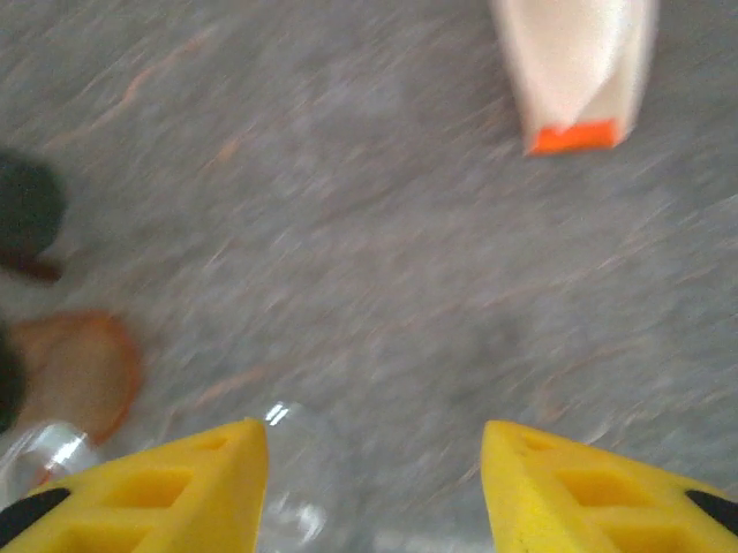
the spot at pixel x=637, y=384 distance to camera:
25.2 cm
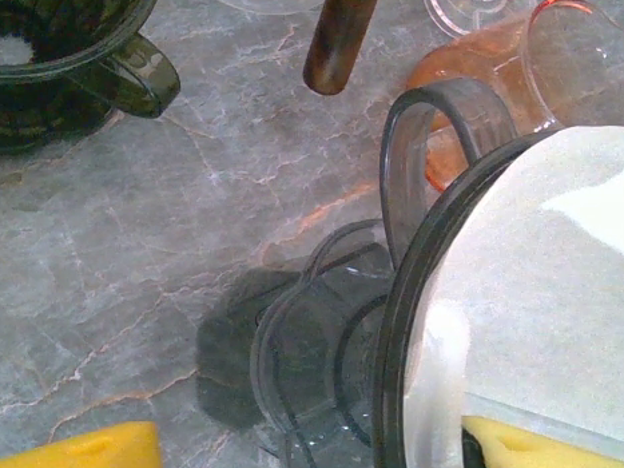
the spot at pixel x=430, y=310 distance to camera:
8.4 cm
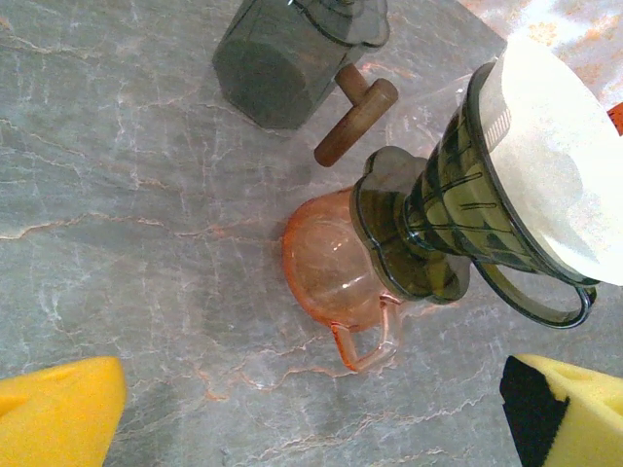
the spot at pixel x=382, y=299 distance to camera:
21.5 cm
